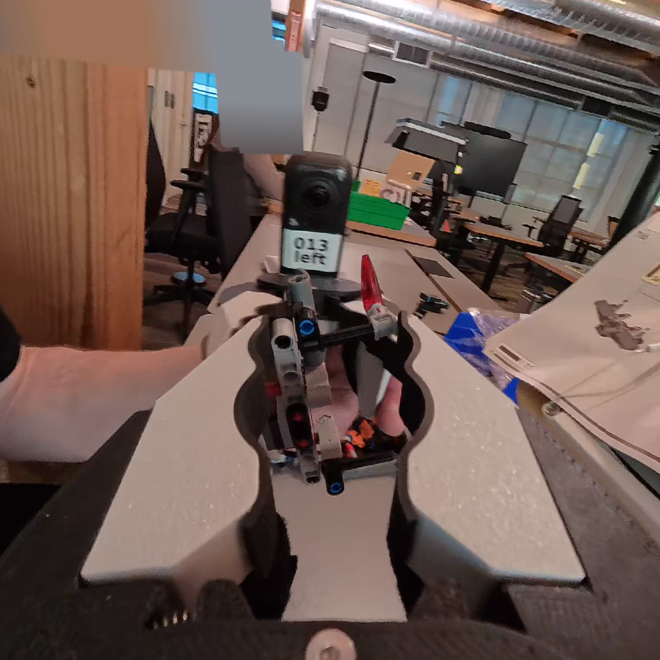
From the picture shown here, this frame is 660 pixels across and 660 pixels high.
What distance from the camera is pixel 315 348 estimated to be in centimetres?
14.3

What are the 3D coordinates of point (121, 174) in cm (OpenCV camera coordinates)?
(-30.0, -21.9, 64.6)

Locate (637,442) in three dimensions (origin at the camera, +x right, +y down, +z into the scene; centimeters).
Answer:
(17.2, 6.4, 23.4)

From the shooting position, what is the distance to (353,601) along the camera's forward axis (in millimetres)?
319

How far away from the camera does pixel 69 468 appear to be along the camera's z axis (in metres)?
0.695

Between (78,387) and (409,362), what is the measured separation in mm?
345

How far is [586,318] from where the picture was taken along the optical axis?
0.359 metres

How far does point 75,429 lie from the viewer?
14.01 inches

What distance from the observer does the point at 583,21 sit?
4.288m

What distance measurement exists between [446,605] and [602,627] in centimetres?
2.0

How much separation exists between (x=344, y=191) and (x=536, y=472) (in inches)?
9.49

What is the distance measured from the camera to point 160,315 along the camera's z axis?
2451 millimetres

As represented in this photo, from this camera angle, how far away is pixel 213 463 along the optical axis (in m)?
0.077

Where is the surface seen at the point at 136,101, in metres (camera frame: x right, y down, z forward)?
(-0.280, -0.324, 0.656)

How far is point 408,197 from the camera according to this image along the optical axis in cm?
231.3

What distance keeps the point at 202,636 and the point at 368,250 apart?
1607mm
